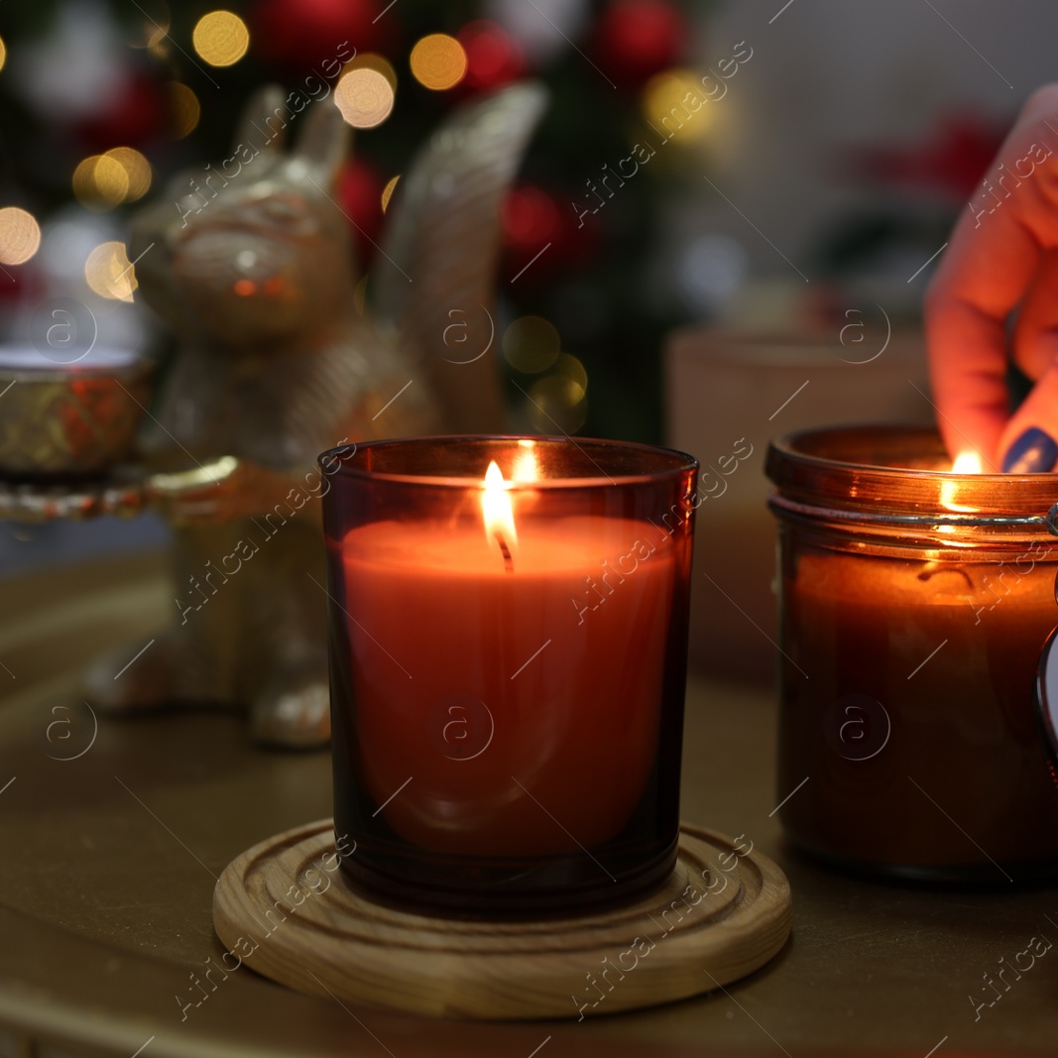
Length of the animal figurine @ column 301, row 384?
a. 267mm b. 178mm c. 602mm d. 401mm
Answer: b. 178mm
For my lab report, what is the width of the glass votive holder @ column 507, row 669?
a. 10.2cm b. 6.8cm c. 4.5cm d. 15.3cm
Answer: b. 6.8cm
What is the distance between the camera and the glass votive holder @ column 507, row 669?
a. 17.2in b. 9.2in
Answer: a. 17.2in
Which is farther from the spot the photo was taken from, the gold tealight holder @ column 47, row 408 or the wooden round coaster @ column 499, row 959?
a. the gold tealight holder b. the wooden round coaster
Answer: a. the gold tealight holder
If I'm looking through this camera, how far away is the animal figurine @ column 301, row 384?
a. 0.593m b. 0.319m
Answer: a. 0.593m
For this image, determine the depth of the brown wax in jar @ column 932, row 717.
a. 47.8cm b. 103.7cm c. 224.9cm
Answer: a. 47.8cm
